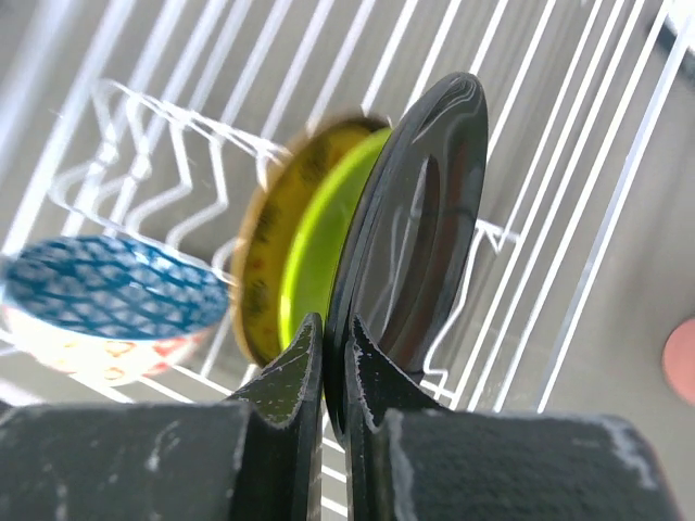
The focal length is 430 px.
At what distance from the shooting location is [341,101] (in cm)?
32.1

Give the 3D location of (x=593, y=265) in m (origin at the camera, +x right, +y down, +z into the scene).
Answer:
(0.170, 0.001, 0.291)

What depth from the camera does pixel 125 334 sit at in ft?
0.90

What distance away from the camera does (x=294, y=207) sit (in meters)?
0.19

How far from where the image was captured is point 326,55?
326 mm

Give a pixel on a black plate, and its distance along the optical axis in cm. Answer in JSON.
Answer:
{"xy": [424, 206], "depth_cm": 19.0}

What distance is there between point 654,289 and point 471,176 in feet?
0.59

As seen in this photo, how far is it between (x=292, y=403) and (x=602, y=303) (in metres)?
0.28

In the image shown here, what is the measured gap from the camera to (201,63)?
33.7 centimetres

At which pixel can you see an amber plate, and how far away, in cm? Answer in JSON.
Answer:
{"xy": [266, 261], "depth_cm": 18.7}

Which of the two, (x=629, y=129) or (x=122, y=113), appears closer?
(x=629, y=129)

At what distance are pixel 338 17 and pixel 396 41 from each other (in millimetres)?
50

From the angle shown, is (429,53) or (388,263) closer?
(388,263)

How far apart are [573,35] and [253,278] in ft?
0.96

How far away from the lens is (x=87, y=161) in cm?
34.1

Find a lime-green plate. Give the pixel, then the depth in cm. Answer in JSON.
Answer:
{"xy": [326, 239], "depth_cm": 18.9}

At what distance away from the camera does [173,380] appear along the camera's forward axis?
0.32 meters

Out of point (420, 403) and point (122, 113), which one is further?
point (122, 113)

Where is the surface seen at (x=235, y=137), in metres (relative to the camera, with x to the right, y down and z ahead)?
(-0.087, -0.098, 0.328)

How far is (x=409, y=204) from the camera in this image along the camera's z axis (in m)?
0.18
